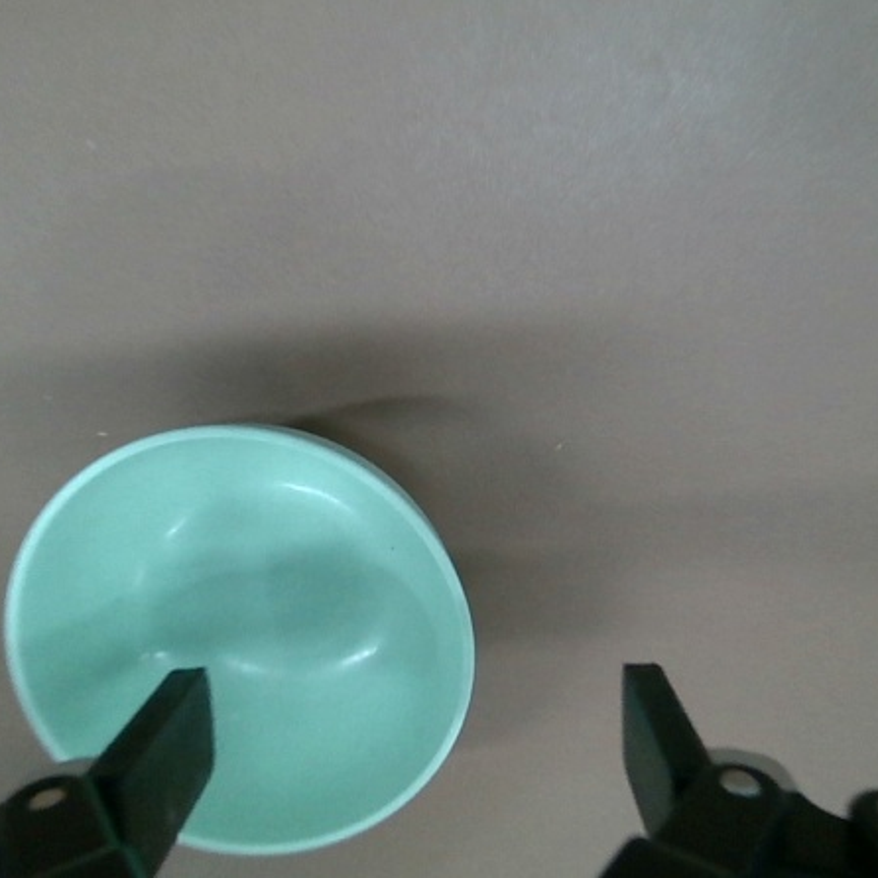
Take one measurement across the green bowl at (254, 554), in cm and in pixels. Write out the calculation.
Physical size ≈ 13.4 cm
Opposite edges: (49, 504), (442, 762)
Size in pixels = √((442 - 49)² + (762 - 504)²) = 470 px
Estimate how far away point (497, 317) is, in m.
0.245
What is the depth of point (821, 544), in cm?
25.9
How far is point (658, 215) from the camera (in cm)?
23.6
